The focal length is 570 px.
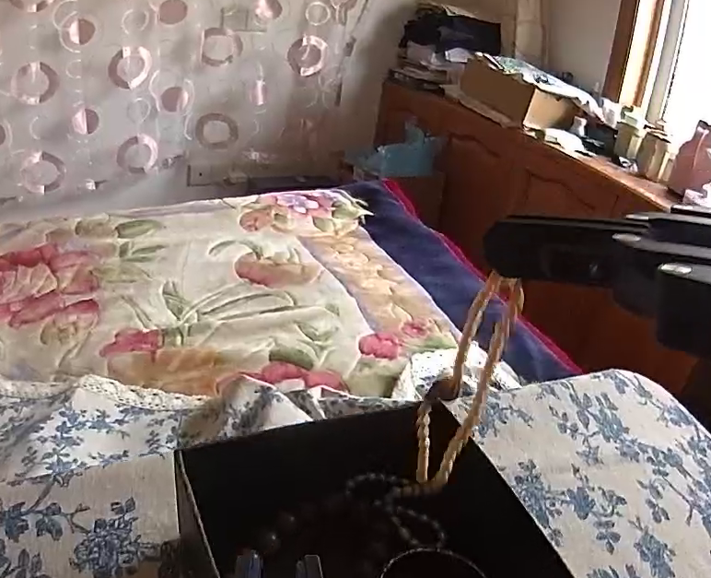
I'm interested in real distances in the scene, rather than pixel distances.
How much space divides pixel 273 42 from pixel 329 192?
0.79 m

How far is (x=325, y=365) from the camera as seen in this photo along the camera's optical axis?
84.1 centimetres

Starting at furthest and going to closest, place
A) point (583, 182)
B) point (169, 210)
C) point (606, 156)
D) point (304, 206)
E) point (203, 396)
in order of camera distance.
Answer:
1. point (606, 156)
2. point (583, 182)
3. point (304, 206)
4. point (169, 210)
5. point (203, 396)

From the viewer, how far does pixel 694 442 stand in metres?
0.38

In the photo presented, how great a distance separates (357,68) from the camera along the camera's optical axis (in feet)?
6.95

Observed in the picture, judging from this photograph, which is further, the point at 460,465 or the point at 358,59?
the point at 358,59

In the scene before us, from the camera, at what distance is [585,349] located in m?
1.52

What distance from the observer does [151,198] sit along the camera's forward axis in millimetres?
1981

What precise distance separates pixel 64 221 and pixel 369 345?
0.75 meters

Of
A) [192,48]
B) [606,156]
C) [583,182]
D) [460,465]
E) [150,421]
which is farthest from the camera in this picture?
[192,48]

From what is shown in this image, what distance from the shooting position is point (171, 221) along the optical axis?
3.988 feet

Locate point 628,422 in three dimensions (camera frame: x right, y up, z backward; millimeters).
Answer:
(209, -88, -385)

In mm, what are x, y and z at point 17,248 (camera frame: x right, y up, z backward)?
(-685, 119, -1030)

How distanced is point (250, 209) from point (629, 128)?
1233mm

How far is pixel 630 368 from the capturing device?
1.39 metres

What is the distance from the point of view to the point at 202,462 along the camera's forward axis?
214 millimetres

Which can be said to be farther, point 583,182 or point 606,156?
point 606,156

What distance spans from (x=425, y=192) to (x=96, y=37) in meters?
1.21

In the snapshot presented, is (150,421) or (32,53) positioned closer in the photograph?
(150,421)

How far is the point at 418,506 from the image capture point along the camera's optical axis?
26.2cm

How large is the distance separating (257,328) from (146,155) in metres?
1.28

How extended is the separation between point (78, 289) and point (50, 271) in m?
0.10

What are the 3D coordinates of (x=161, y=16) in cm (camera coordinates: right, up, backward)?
(-59.7, 96.0, -168.7)
